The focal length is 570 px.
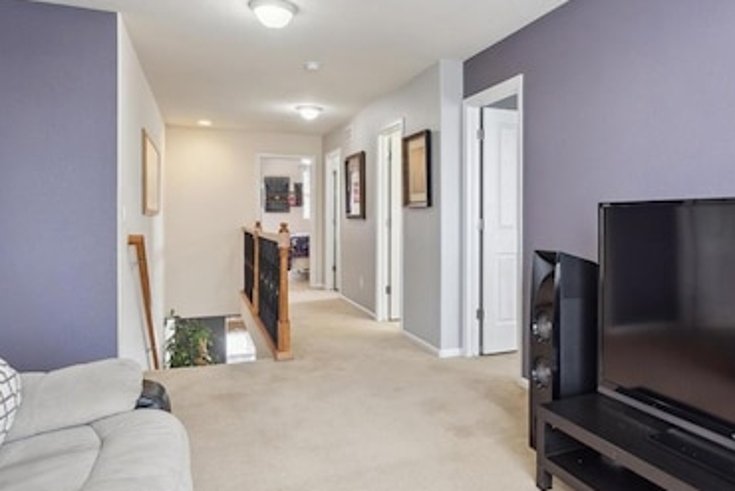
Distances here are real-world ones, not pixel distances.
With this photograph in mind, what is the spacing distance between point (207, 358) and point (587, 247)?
4.09 m

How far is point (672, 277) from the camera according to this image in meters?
1.96

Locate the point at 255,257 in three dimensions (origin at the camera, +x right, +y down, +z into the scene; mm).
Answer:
(-1160, 112, 6502)

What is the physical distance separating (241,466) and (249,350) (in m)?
4.18

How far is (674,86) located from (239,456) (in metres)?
2.62

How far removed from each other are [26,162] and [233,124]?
4610mm

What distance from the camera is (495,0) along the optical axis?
3.15 m

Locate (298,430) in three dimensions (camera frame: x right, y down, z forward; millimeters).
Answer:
(-333, 965, 3179)

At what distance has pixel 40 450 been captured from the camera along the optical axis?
1940 millimetres

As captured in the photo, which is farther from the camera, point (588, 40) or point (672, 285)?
point (588, 40)

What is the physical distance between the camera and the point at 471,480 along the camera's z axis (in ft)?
8.13

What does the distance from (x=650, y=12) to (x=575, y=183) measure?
99 cm

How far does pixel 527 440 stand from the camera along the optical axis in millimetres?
2839

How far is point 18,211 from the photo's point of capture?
11.8 feet

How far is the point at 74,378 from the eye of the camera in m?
2.29

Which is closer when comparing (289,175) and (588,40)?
(588,40)

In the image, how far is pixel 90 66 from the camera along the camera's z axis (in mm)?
3675

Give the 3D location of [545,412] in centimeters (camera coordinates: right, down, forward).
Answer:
(74, 69, 233)

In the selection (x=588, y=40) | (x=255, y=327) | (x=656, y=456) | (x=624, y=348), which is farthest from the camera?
(x=255, y=327)

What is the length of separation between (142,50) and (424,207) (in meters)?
2.46

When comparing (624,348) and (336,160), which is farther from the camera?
(336,160)

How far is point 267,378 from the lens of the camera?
4190 millimetres

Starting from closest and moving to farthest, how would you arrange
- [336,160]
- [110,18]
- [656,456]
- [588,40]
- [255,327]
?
[656,456] → [588,40] → [110,18] → [255,327] → [336,160]
